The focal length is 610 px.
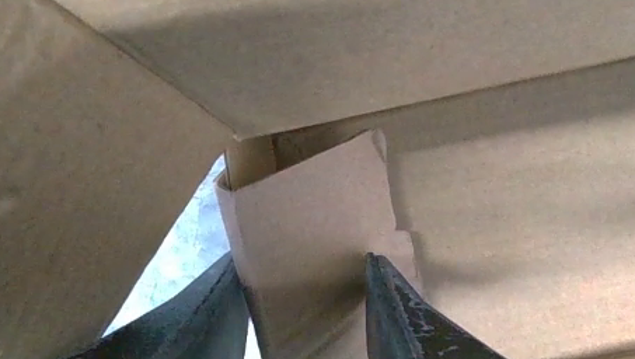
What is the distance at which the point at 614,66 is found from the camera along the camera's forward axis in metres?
0.16

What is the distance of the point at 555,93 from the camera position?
16.2 cm

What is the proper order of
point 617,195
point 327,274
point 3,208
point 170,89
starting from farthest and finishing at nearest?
point 617,195 → point 327,274 → point 170,89 → point 3,208

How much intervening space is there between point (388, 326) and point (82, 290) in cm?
4.9

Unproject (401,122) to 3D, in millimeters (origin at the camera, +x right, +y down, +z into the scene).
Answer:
(23, -16, 167)

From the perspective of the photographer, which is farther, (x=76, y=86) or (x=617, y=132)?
(x=617, y=132)

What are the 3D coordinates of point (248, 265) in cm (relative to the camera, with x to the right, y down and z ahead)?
(-1.4, 1.8, 12.8)

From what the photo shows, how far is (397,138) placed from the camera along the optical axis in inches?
6.61

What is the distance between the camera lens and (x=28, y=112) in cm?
7.9

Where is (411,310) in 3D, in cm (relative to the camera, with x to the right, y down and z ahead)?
(1.6, 2.2, 10.2)

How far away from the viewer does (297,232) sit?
0.14 m

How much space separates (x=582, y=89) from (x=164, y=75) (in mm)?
115

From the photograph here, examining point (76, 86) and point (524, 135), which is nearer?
point (76, 86)

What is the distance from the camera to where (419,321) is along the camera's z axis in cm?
9.7

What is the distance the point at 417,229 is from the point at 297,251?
4.9 centimetres

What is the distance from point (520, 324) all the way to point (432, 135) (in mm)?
65

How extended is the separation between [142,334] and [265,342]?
0.05 meters

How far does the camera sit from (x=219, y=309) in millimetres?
103

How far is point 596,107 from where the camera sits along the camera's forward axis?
16.2 cm

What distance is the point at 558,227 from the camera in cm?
17.2

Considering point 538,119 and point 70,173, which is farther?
point 538,119

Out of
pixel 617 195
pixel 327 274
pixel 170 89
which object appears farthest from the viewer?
pixel 617 195

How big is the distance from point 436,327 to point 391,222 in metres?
0.07
